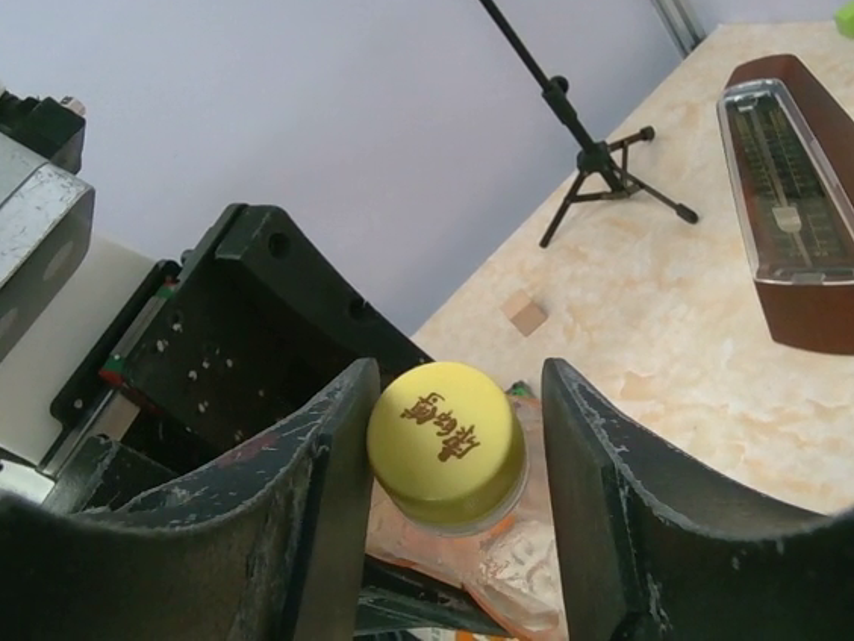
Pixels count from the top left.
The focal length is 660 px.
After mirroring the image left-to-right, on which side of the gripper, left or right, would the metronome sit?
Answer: left
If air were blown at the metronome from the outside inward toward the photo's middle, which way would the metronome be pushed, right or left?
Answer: left
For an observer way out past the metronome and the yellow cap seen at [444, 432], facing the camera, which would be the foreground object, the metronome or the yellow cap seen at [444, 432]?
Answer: the metronome
